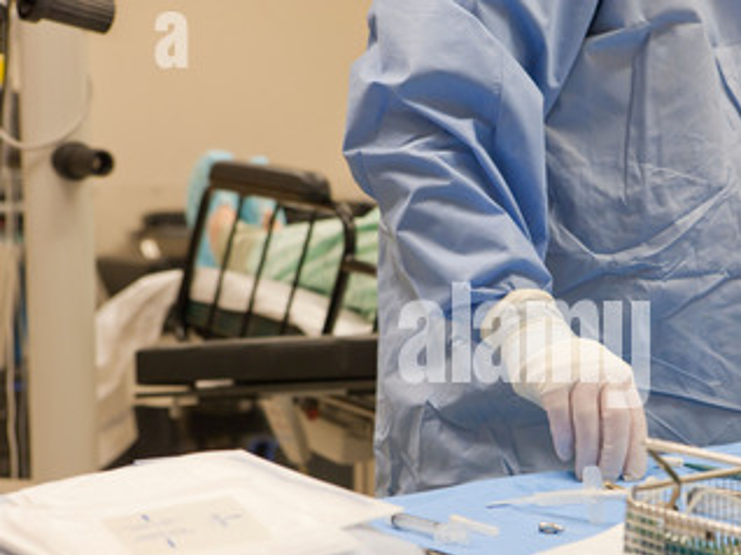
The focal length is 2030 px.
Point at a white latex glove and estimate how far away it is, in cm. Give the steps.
Position in the image: (572, 385)
Endpoints: (504, 299), (641, 474)
Apparent size = √((641 - 504)² + (474 - 299)²) = 222 px
Actual size ≈ 19.2 cm
Distance = focal length × actual size / apparent size = 2030 × 19.2 / 222 = 175.6 cm
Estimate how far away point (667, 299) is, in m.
1.990
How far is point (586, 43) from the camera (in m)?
1.971
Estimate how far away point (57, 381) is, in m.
3.043
